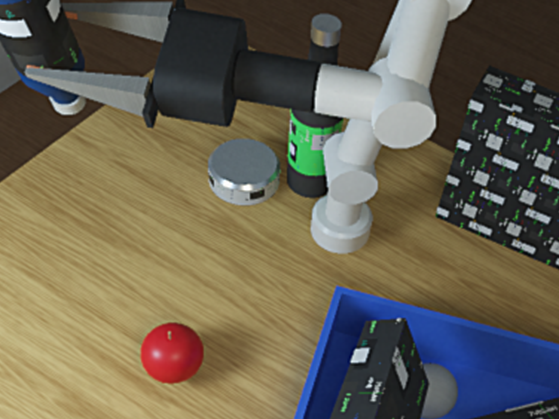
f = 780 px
Q1. How far does the camera sit from the surface at (235, 190) in centimeters? Return JSON.
A1. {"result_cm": 92.8}

Q2. How far does the camera sit from the bottle at (23, 9) in centimeters? Return JSON.
A2. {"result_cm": 63.7}

Q3. How far does the camera sit from the surface at (324, 204) in centimeters? Return JSON.
A3. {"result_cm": 91.1}

Q4. How far does the camera sit from the surface at (131, 349) in centimeters? Return JSON.
A4. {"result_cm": 81.6}

Q5. How far does the camera sit from the surface at (139, 95) in centimeters? Return JSON.
A5. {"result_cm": 66.3}

Q6. How far does the camera sit from the surface at (375, 390) in centimeters? Return JSON.
A6. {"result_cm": 63.1}

Q7. If I'm looking through this camera, how far away is the surface at (220, 55) in centimeters? Return JSON.
A7. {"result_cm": 66.0}

Q8. Checking: how far is the bottle at (23, 9) from the surface at (324, 204) in centimeters? Return JSON.
A8. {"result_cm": 39.4}

